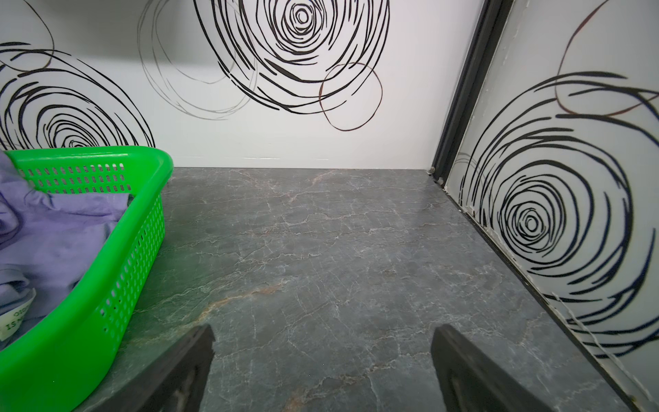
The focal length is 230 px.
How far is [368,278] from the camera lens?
0.258m

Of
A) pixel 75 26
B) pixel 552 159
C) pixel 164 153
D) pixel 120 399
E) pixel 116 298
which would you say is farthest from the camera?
pixel 75 26

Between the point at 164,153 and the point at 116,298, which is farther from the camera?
the point at 164,153

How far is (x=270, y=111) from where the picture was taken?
1.485 feet

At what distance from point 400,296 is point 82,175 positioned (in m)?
0.386

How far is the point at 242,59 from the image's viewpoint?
411 mm

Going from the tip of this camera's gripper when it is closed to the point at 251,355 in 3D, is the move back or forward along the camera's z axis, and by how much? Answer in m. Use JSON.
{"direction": "forward", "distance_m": 0.098}

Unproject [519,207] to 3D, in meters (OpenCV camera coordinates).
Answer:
(0.287, 0.002, 0.336)

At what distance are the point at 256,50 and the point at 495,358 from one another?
0.504 meters

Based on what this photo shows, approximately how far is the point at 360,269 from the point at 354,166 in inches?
11.22

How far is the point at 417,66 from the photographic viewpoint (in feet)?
1.391

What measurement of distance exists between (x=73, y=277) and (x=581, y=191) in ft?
1.765

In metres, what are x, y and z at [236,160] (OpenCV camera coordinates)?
(-0.184, -0.090, 0.495)

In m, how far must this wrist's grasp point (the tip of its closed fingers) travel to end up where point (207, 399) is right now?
0.140

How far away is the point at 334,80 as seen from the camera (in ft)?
1.413

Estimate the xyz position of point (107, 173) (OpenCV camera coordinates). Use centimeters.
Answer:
(-25.9, -3.6, 27.7)

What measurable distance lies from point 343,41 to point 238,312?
423 mm

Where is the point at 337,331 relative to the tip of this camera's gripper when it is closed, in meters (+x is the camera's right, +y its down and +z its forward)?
(0.013, 0.057, 0.116)

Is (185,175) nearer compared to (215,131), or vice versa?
(185,175)

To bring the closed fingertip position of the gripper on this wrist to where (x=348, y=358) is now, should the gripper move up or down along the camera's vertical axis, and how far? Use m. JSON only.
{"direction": "down", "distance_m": 0.069}

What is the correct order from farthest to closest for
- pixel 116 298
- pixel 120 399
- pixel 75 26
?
pixel 75 26 → pixel 116 298 → pixel 120 399

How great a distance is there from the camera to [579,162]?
262 millimetres

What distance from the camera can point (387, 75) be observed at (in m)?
0.430

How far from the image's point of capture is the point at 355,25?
39.2 centimetres

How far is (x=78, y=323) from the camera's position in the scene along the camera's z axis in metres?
0.135

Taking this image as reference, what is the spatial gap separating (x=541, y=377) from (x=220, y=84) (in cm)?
55.6

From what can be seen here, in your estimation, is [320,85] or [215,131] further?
[215,131]
